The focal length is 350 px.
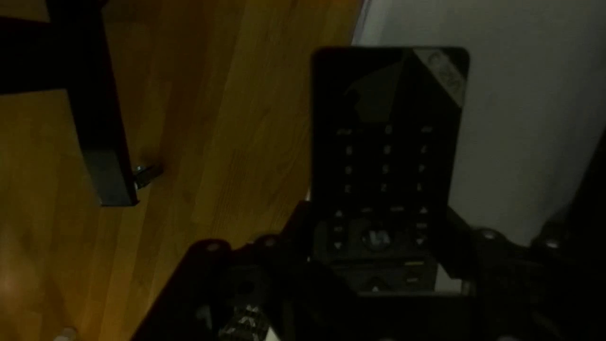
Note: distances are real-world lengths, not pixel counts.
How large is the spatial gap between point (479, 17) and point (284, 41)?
62.8 centimetres

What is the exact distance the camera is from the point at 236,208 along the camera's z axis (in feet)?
2.88

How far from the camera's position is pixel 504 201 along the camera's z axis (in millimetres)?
189

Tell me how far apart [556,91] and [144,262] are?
3.290ft

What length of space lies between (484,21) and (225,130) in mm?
703

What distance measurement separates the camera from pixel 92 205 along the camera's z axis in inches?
35.19

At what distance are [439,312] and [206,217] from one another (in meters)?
0.86

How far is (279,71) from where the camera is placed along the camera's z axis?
0.76m

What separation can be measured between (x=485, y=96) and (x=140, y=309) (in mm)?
1105

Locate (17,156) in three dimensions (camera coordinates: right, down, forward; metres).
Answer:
(-0.711, -0.040, 0.857)

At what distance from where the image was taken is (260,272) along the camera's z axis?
0.376 feet

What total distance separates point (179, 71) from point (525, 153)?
741mm

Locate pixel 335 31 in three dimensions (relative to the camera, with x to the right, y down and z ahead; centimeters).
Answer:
(6.3, -29.6, 72.8)

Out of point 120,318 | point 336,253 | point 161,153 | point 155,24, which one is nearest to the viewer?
point 336,253

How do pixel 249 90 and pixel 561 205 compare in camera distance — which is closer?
pixel 561 205

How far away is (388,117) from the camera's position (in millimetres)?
125

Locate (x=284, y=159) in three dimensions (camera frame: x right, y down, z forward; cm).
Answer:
(-5.1, -2.9, 82.6)

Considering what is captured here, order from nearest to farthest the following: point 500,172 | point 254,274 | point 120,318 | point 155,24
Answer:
point 254,274 → point 500,172 → point 155,24 → point 120,318

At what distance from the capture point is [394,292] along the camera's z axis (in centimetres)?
15.0

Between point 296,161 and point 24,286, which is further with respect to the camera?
point 24,286

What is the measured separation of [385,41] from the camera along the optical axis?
16.6cm

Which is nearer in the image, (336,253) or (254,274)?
(254,274)

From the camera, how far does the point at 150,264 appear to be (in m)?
0.95
